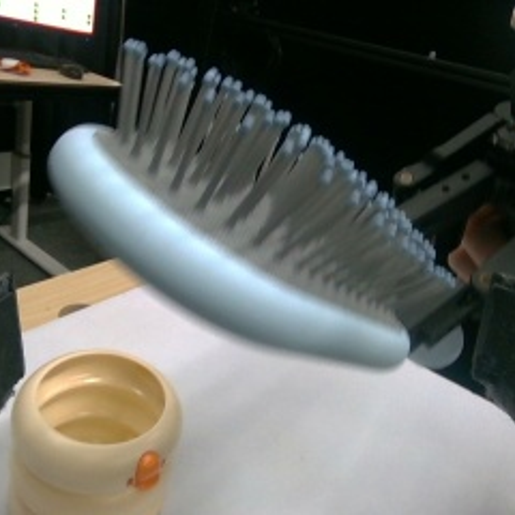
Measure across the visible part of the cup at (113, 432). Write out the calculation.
Physical size ≈ 9.4 cm
Edge pixels: (13, 432), (179, 432)
Size in pixels = 179 - 13 = 166 px
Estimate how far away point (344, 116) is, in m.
1.317
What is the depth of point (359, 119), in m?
1.291
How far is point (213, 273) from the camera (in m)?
0.079
